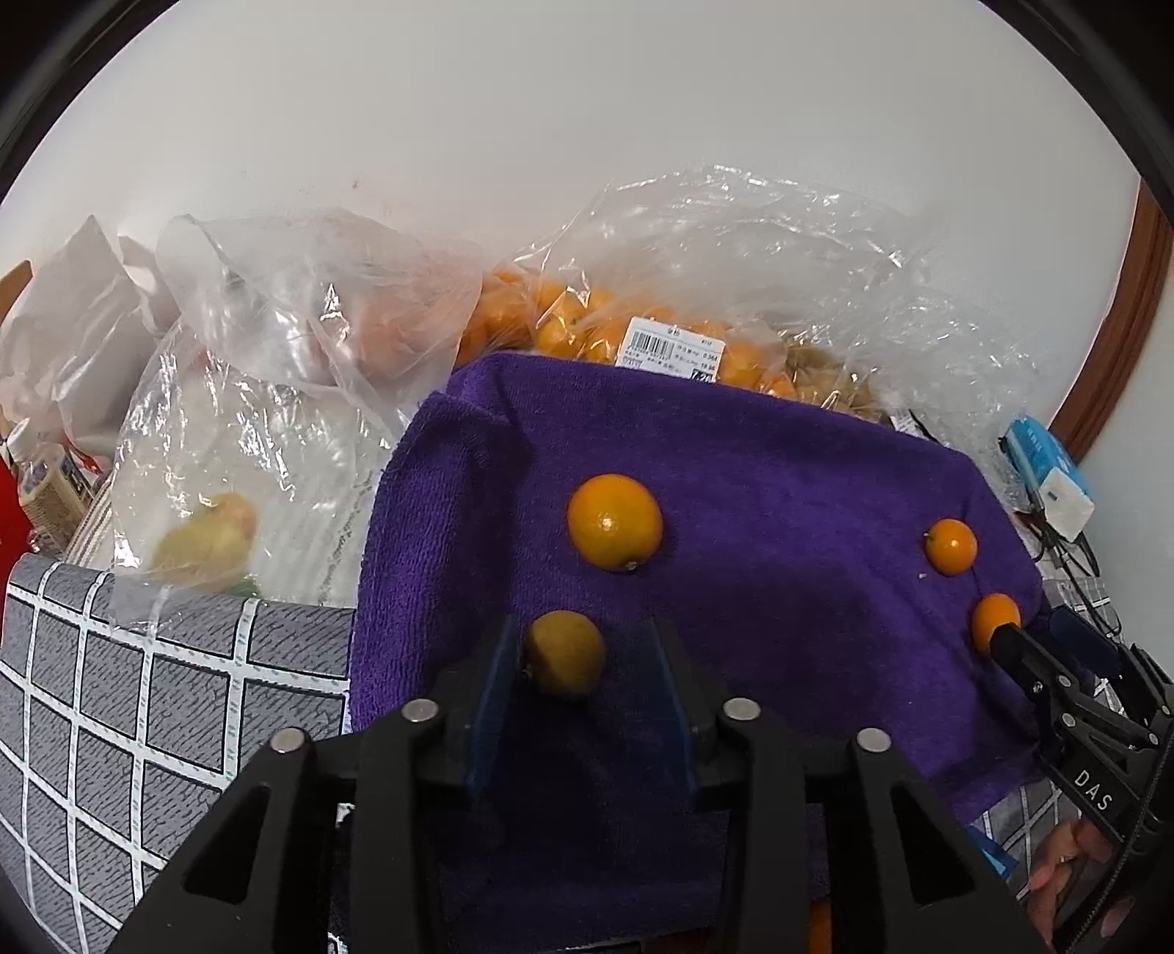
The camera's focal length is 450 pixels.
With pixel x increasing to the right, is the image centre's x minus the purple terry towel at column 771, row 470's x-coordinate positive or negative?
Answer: Negative
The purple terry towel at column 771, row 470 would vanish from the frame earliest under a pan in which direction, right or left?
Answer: Left
